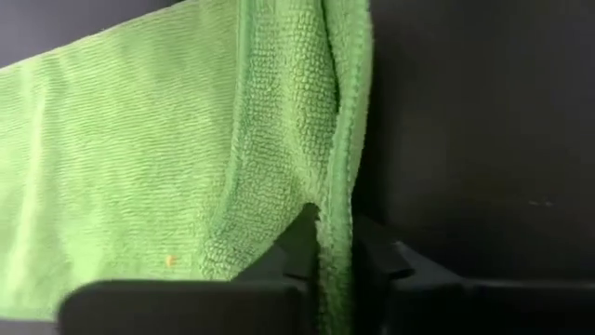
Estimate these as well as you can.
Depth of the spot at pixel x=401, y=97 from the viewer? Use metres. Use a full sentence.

In this image, the depth of the spot at pixel x=401, y=97 is roughly 0.105 m.

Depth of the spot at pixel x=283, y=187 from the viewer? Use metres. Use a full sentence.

In this image, the depth of the spot at pixel x=283, y=187 is roughly 0.119 m.

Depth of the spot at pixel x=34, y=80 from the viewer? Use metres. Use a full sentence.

In this image, the depth of the spot at pixel x=34, y=80 is roughly 0.178 m.

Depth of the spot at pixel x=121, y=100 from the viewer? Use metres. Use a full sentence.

In this image, the depth of the spot at pixel x=121, y=100 is roughly 0.154 m.

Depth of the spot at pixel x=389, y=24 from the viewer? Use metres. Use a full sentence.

In this image, the depth of the spot at pixel x=389, y=24 is roughly 0.111 m.

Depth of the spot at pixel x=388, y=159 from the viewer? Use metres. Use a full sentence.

In this image, the depth of the spot at pixel x=388, y=159 is roughly 0.103 m.

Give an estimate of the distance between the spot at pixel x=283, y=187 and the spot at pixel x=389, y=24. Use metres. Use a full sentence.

Measured in 3D, the distance from the spot at pixel x=283, y=187 to the spot at pixel x=389, y=24 is 0.073 m.

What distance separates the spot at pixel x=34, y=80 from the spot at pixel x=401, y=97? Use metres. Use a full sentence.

Going straight from the spot at pixel x=34, y=80 to the spot at pixel x=401, y=97 covers 0.209 m.

